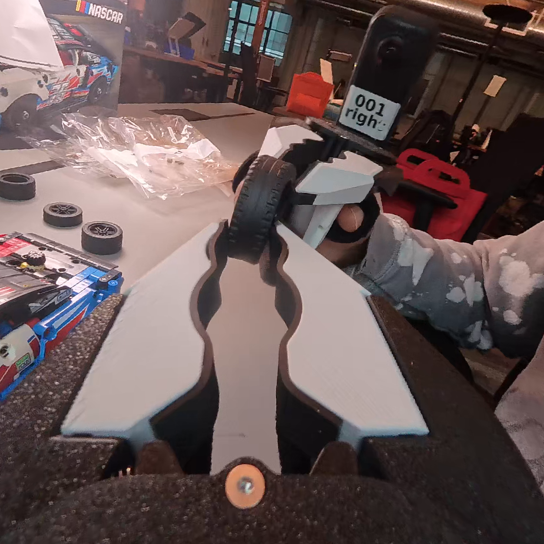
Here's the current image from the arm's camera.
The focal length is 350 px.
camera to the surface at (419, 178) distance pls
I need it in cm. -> The depth is 112.4 cm.
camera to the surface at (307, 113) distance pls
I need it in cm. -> The depth is 271.3 cm.
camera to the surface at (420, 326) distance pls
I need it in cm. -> The depth is 40.0 cm.
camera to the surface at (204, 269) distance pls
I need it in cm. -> The depth is 10.4 cm.
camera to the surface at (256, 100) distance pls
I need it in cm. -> The depth is 312.7 cm.
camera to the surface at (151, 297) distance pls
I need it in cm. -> The depth is 9.3 cm.
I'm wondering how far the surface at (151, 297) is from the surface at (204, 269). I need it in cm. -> Approximately 1.8 cm.
